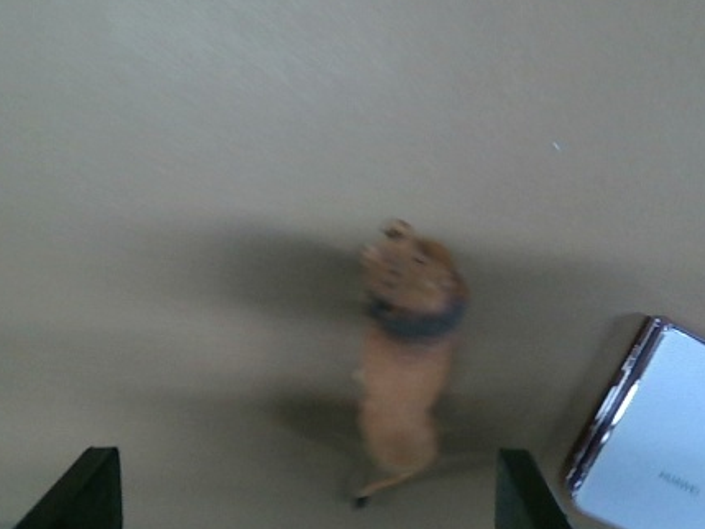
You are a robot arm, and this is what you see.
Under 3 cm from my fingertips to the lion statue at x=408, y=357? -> no
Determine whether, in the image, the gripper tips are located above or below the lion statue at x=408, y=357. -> below
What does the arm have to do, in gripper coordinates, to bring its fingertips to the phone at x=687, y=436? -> 14.8 cm right, 3.4 cm down and 9.2 cm forward
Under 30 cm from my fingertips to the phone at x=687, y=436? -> yes
